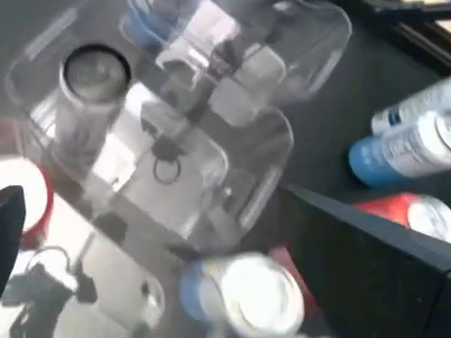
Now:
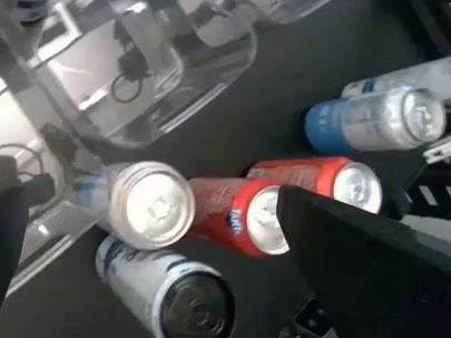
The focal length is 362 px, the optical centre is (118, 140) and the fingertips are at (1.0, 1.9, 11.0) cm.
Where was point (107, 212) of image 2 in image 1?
[227, 322]
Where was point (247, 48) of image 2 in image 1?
[286, 132]
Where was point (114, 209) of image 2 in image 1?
[232, 314]
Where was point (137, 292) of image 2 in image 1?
out of view
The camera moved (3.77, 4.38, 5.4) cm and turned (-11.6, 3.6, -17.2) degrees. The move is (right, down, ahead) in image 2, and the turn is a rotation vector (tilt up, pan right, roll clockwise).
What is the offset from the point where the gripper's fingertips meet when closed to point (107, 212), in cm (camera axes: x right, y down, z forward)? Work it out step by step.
In image 1: (227, 322)
Lens distortion: small
Without the rotation = (227, 322) rotated by (11.6, -3.6, 17.2) degrees = (153, 255)
Shift in x = 153 - 107 = 46 px
Pixels from centre = 153 - 118 = 35 px
Depth = (focal length * move right - pixels from centre * move ahead) / shift = (362 * 3.77 - 35 * 5.4) / 46 = (1364.74 - 189) / 46 = 1175.74 / 46 = 25.6 cm
Right of the camera = (x - centre x) * depth / focal length = (107 - 118) * 25.6 / 362 = -0.8 cm
Down from the camera = (y - centre y) * depth / focal length = (212 - 140) * 25.6 / 362 = 5.1 cm
From the fingertips = (right, down, depth) - fingertips = (-0.8, 5.1, 25.6) - (1.0, 1.9, 11.0) = (-1.8, 3.2, 14.6) cm
Between the fingers? no
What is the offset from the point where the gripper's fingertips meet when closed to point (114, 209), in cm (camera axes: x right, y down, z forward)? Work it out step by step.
In image 1: (232, 314)
Lens distortion: small
Without the rotation = (232, 314) rotated by (11.6, -3.6, 17.2) degrees = (159, 250)
Shift in x = 159 - 114 = 45 px
Pixels from centre = 159 - 118 = 41 px
Depth = (focal length * move right - pixels from centre * move ahead) / shift = (362 * 3.77 - 41 * 5.4) / 45 = (1364.74 - 221.4) / 45 = 1143.34 / 45 = 25.4 cm
Right of the camera = (x - centre x) * depth / focal length = (114 - 118) * 25.4 / 362 = -0.3 cm
Down from the camera = (y - centre y) * depth / focal length = (209 - 140) * 25.4 / 362 = 4.8 cm
From the fingertips = (right, down, depth) - fingertips = (-0.3, 4.8, 25.4) - (1.0, 1.9, 11.0) = (-1.3, 2.9, 14.4) cm
Between the fingers? no
